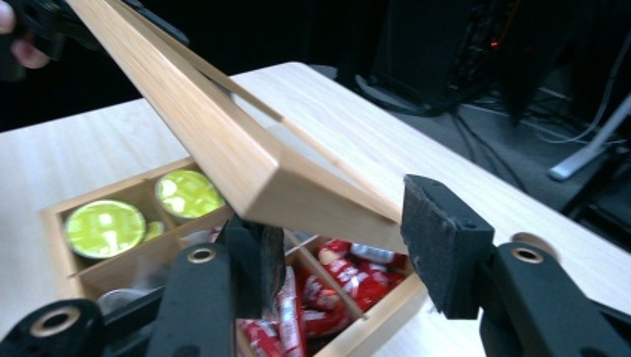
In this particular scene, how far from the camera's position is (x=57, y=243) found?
234 mm

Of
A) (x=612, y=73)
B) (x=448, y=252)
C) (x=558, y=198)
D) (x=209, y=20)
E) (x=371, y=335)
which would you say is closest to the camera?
(x=448, y=252)

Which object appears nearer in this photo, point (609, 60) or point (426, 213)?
point (426, 213)

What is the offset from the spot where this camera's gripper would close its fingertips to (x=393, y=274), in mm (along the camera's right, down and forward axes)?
(55, 72, 151)

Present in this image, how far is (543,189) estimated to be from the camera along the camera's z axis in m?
1.40

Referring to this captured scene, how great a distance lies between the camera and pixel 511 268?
62 mm

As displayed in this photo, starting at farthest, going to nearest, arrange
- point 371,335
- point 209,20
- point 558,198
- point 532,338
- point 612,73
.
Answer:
point 612,73, point 558,198, point 209,20, point 371,335, point 532,338

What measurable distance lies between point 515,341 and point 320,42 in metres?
1.80

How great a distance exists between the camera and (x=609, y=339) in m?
0.05

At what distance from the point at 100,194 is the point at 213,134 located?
0.26 m

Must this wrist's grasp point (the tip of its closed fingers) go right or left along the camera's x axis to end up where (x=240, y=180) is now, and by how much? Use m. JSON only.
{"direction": "left", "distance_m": 0.024}

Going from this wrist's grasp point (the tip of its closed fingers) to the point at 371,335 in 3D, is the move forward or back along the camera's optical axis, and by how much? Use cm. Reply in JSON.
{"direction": "forward", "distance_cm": 9.2}

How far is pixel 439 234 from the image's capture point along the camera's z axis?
7.6 centimetres

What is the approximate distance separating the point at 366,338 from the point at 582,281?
27.6 centimetres

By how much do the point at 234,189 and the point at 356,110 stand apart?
51.0cm

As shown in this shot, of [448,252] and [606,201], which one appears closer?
[448,252]

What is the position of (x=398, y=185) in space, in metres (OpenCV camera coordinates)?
(0.108, 0.009, 0.420)

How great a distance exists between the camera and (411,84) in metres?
1.73

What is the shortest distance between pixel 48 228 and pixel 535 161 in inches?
71.71

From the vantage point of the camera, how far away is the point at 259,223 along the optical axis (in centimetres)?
7.1

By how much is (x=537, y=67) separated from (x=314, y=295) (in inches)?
66.70

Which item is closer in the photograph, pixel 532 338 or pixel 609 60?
pixel 532 338

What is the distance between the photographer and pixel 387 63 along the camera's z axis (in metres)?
1.74

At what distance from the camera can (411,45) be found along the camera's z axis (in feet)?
5.32

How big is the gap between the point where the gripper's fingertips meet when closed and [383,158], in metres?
0.36

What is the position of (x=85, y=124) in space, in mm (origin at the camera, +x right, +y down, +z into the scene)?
(-336, -79, 470)

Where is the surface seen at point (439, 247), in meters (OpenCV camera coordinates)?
(0.030, 0.017, 0.077)
